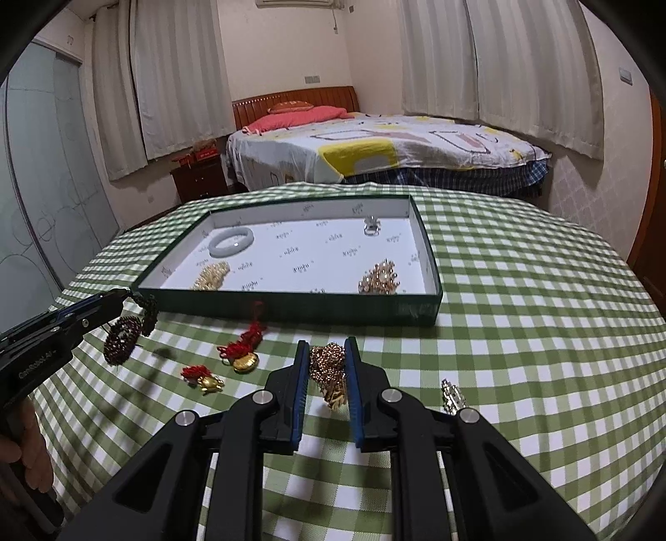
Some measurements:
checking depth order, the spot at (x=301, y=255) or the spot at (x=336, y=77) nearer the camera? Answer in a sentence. That's the spot at (x=301, y=255).
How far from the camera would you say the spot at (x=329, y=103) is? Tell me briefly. 2.27 metres or so.
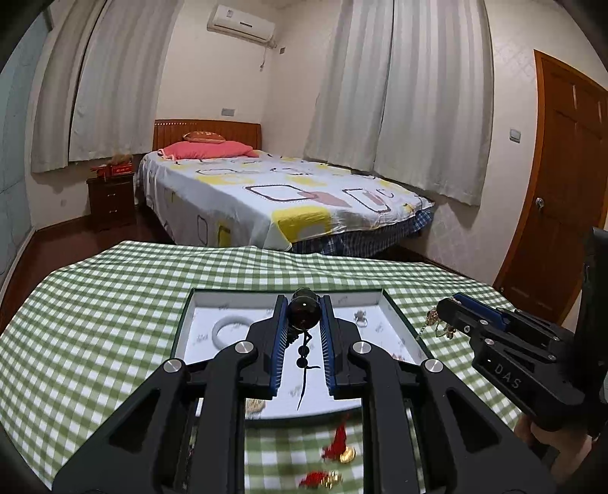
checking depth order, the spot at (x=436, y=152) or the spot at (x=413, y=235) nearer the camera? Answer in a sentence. That's the spot at (x=436, y=152).
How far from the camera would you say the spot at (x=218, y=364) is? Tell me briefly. 0.07 metres or so.
